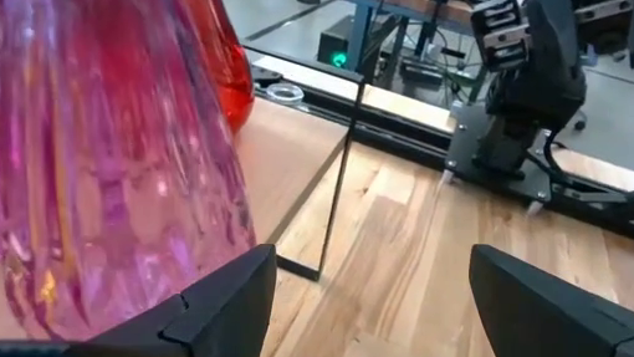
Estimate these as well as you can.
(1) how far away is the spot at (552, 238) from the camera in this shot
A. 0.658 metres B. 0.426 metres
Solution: B
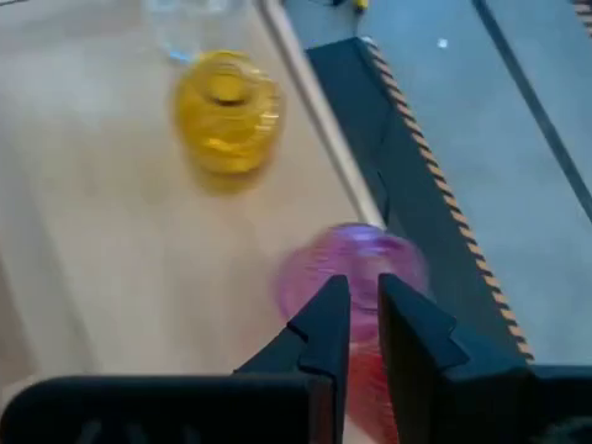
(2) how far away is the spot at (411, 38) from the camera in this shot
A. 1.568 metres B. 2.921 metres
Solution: A
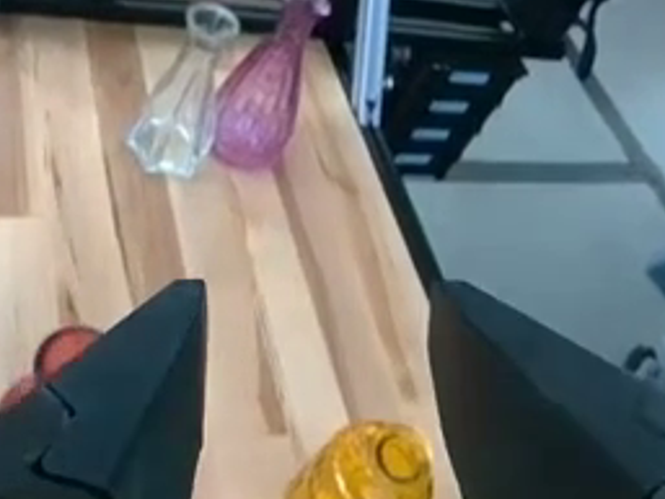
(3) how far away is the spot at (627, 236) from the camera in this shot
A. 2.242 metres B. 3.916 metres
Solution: A
